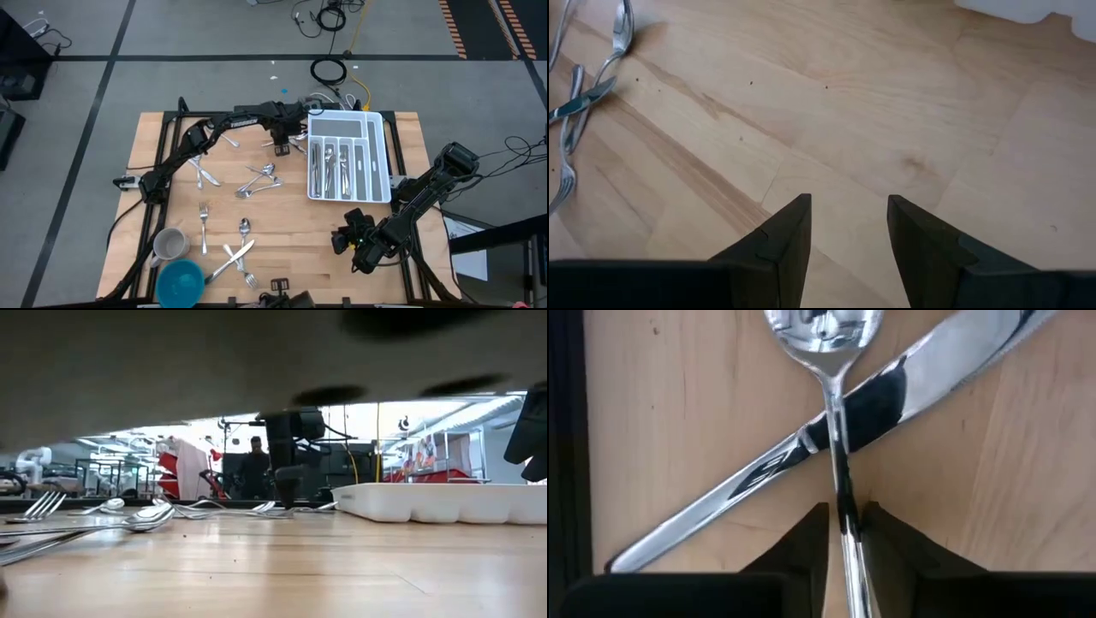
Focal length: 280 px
Operator: Which way must you shift to be aligned with the knife at (806,447): left or right?
Robot: Easy: left.
Operator: What is the full left/right, up/down, forward/back move of the jaws toward the spoon at (835,412)?
Robot: 0.6 cm to the left, 4.1 cm up and 0.4 cm back to reach the spoon at (835,412).
Operator: In the wrist cam, what up/down offset separates the end effector's pointing axis from the knife at (806,447)?
Robot: Looks like 2.8 cm up.
Operator: Camera distance of the knife at (806,447)?
Robot: The knife at (806,447) sits about 9.9 cm away.
